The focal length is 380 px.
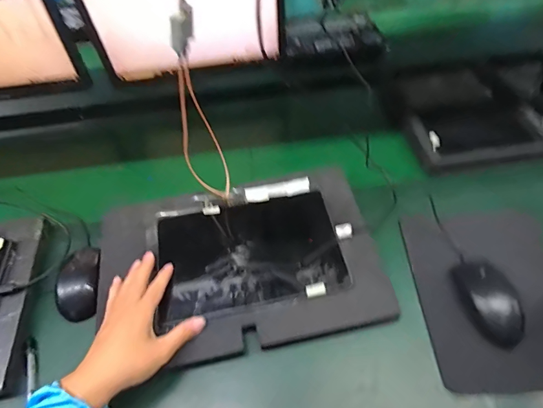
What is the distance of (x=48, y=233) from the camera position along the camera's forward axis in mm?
604

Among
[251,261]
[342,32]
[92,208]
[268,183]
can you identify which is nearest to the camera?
[251,261]

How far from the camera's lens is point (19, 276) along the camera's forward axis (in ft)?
1.714

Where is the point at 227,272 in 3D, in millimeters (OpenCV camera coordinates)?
(-59, 93, 507)

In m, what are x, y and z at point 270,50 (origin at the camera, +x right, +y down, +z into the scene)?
(-0.002, -0.309, 0.760)

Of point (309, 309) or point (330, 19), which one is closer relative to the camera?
point (309, 309)

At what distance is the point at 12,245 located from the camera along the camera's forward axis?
1.780ft

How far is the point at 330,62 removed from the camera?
0.835 m

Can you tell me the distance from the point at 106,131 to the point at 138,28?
0.253 meters

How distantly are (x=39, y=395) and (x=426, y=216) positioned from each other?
1.735 feet

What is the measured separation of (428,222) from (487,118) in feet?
1.227

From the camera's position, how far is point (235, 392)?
44.8cm

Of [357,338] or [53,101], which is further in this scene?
[53,101]

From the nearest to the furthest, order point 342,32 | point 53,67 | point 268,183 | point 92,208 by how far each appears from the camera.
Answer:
point 268,183 < point 92,208 < point 53,67 < point 342,32

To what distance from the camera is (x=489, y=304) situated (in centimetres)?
48.1

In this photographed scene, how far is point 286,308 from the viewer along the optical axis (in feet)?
1.586

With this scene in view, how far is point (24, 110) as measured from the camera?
784mm

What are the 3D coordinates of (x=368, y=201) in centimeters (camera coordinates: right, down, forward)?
(14.7, -0.4, 57.1)

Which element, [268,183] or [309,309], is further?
[268,183]

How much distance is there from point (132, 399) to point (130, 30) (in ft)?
2.024

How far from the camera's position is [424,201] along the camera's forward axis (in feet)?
1.876

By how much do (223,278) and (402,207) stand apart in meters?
0.294

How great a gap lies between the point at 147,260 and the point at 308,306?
8.89 inches
